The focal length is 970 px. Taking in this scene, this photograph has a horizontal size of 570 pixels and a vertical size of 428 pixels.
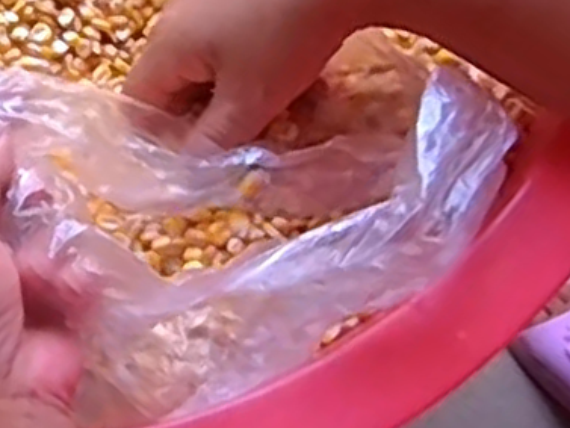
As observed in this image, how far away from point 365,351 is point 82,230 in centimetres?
11.4

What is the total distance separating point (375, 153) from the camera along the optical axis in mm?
398

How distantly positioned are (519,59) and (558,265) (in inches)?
3.12

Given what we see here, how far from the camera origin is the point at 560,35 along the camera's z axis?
0.365 m

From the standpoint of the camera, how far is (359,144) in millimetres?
399

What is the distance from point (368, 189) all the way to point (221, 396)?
4.17 inches

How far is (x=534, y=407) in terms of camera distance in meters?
0.866

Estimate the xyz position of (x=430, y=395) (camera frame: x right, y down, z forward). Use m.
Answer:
(0.051, 0.065, 0.353)

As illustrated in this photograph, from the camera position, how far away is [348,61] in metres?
0.443

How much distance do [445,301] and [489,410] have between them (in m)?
0.525

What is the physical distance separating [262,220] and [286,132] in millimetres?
39

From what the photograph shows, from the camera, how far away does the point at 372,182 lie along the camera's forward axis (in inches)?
15.64

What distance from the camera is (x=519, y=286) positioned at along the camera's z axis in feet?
1.230

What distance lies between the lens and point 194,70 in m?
0.393

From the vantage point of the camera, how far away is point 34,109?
34.9cm

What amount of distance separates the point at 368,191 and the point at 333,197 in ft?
0.068

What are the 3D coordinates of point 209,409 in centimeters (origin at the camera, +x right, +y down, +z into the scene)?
(-2.8, 7.1, 35.0)

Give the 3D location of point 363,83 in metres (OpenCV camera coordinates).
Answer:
(0.034, -0.058, 0.441)
